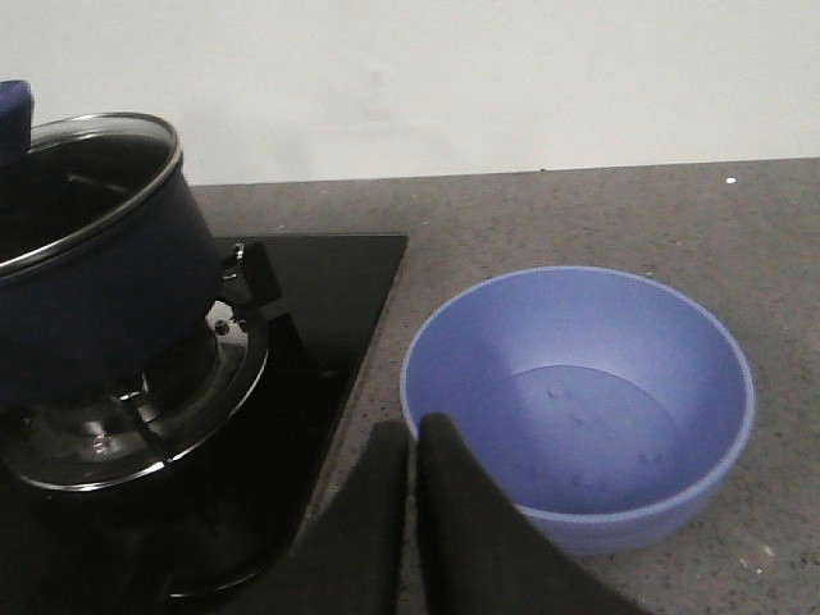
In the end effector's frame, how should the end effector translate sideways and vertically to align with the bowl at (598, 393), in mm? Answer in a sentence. Shift 101 mm to the right and 98 mm down.
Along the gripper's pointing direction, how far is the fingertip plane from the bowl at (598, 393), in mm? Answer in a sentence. It's 198 mm.
